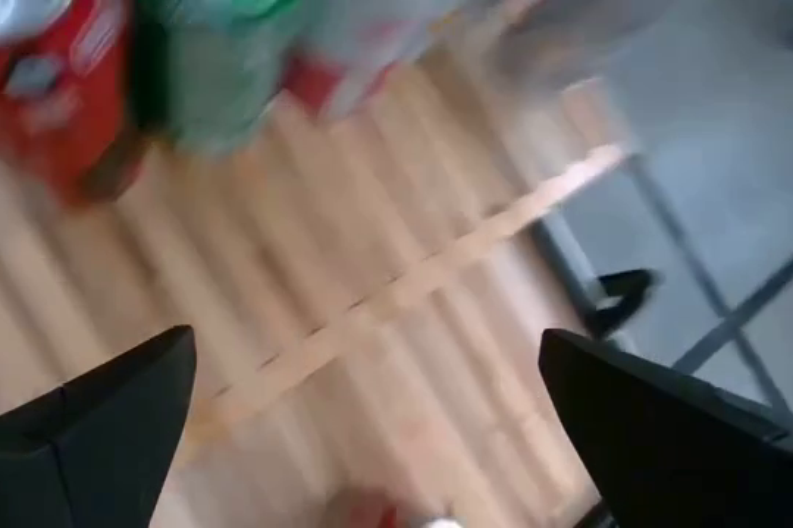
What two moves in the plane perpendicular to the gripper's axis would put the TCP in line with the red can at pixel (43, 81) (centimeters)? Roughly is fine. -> Left 9 centimeters; up 6 centimeters
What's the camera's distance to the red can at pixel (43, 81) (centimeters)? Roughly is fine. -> 12 centimeters
